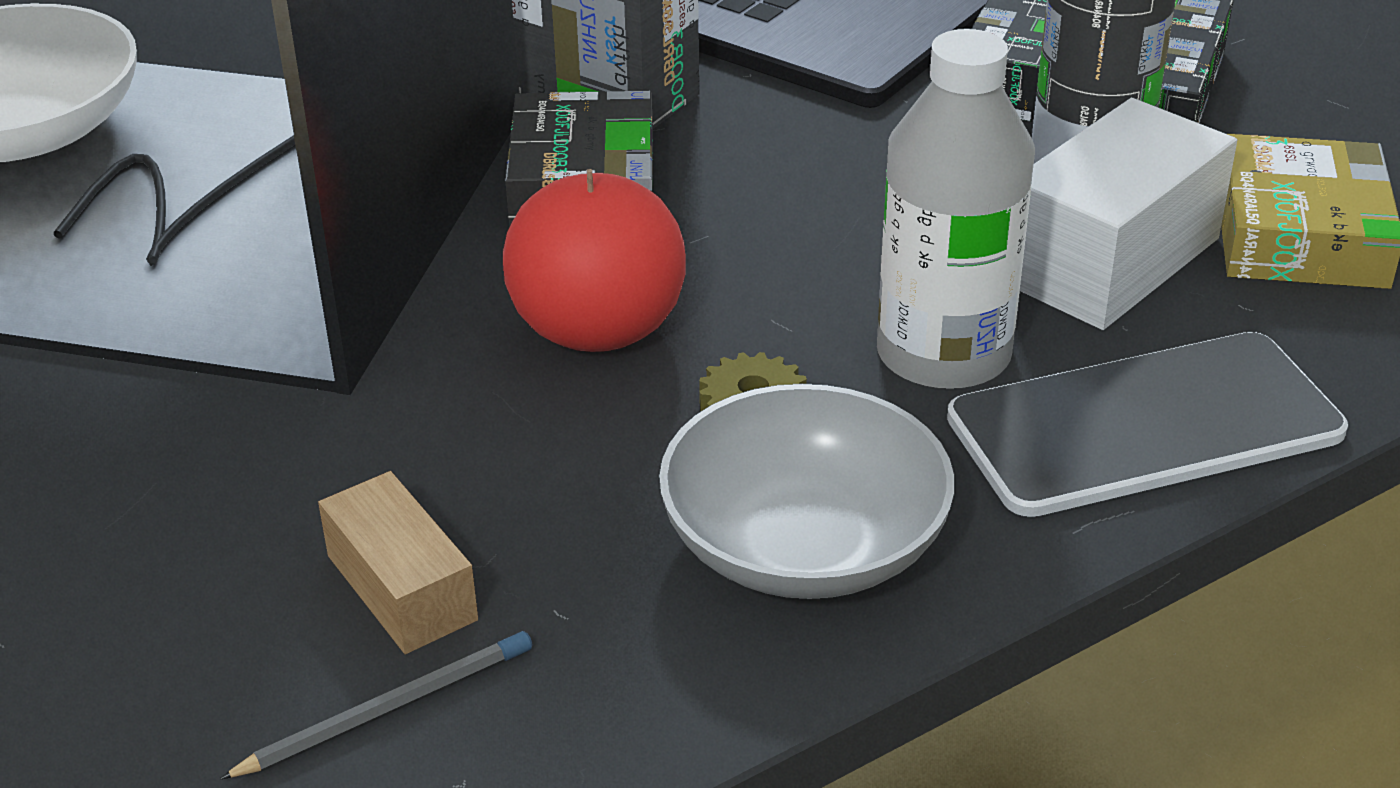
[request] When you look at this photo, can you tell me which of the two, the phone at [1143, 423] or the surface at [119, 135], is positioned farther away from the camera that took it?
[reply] The surface at [119, 135].
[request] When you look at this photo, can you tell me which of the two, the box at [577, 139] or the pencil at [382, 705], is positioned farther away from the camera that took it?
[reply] The box.
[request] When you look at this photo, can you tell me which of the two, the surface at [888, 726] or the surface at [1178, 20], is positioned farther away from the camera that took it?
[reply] The surface at [1178, 20].
